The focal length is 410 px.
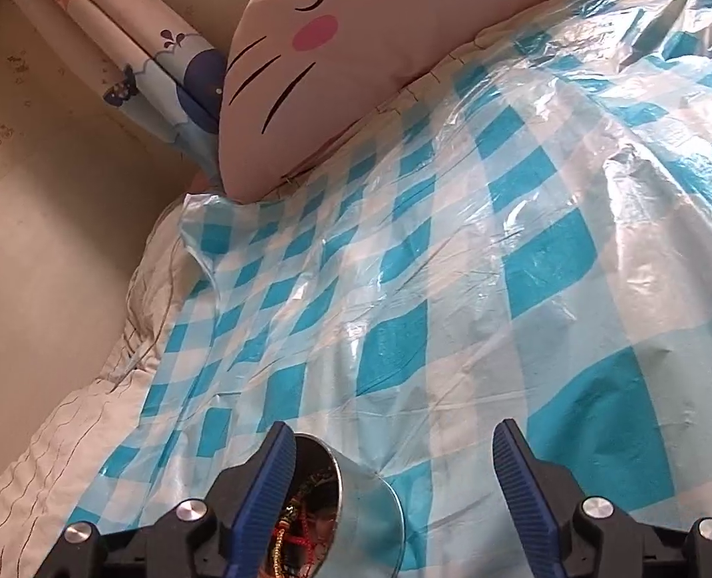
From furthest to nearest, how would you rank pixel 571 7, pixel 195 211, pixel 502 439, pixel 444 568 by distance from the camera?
pixel 195 211
pixel 571 7
pixel 444 568
pixel 502 439

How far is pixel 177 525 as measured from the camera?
67 mm

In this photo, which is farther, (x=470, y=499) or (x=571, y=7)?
(x=571, y=7)

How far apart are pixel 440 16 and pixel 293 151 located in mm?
396

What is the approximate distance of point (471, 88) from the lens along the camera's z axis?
0.507m

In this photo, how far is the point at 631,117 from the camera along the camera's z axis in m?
0.226

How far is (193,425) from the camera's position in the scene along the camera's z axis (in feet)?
1.303

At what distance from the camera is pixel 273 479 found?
9.5 cm

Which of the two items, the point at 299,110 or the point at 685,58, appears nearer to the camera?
the point at 685,58

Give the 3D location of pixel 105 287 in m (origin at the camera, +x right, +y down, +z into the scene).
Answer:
(-0.627, -0.020, 0.886)

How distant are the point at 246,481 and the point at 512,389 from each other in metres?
0.125

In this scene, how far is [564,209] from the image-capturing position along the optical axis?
0.209 meters

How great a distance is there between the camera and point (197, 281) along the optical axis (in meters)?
0.689

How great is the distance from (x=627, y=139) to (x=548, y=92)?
0.179m

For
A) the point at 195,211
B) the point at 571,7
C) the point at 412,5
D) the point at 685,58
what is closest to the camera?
the point at 685,58

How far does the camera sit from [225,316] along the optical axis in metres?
0.604

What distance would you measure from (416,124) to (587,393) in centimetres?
55.1

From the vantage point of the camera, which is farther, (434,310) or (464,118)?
(464,118)

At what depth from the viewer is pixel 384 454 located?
0.213 meters

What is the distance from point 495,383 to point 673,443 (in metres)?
0.093

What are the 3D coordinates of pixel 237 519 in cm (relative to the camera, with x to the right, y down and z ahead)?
(-2.6, 4.8, 7.4)

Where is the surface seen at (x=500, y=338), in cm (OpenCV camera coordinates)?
(7.1, 2.4, 19.3)

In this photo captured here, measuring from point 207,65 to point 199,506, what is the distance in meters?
1.043
